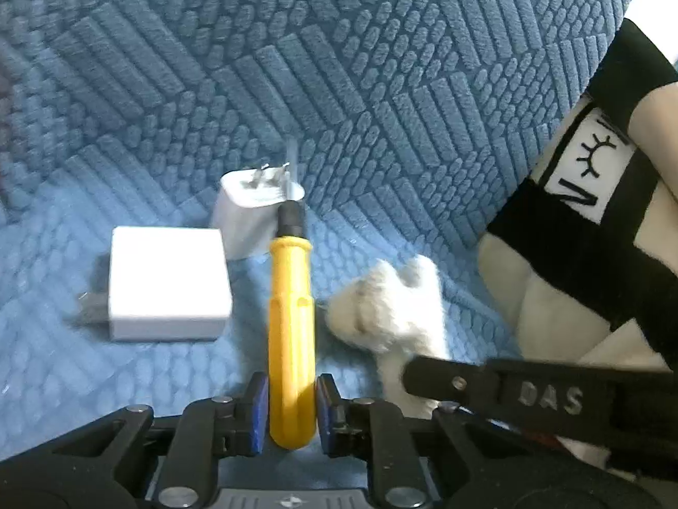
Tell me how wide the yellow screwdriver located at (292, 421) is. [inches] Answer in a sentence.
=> From the image, the width of the yellow screwdriver located at (292, 421) is estimated at 0.7 in.
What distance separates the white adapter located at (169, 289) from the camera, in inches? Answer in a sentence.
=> The range from the camera to the white adapter located at (169, 289) is 6.5 in.
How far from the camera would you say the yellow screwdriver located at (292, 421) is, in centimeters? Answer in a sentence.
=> Measured from the camera, the yellow screwdriver located at (292, 421) is 14.8 cm away.
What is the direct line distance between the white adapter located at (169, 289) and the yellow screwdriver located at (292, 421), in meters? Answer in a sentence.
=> distance from the white adapter located at (169, 289) to the yellow screwdriver located at (292, 421) is roughly 0.077 m
